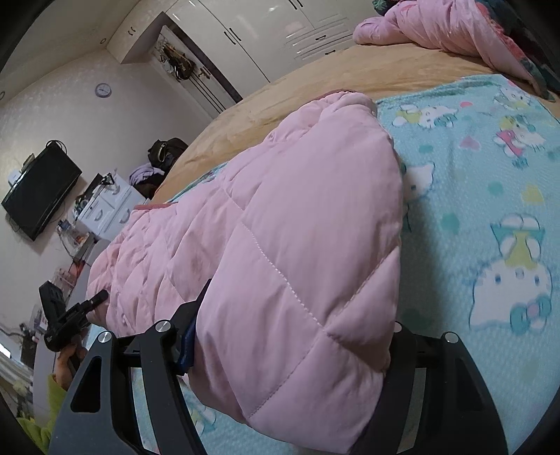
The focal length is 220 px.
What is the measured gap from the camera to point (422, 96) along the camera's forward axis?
27.9 centimetres

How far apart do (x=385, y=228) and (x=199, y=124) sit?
3.573 m

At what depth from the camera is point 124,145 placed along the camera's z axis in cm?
177.6

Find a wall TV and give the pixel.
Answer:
(38, 189)

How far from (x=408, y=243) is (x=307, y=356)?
0.512 ft

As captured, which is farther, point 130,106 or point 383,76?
point 130,106

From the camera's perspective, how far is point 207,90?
96.40 inches

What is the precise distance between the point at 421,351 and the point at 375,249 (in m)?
0.048

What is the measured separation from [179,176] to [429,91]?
949mm

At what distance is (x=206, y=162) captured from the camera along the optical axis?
73.1cm

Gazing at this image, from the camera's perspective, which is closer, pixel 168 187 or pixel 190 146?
pixel 168 187

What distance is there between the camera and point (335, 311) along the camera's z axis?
65 millimetres

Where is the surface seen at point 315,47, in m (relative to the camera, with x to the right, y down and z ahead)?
(0.399, -1.973, 1.662)

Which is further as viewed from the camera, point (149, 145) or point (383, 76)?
point (149, 145)

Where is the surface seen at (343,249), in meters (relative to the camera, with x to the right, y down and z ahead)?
(0.023, 0.007, 0.073)

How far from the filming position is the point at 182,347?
2.71 inches

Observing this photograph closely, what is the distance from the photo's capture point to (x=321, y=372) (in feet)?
0.194

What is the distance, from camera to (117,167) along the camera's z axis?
5.521ft
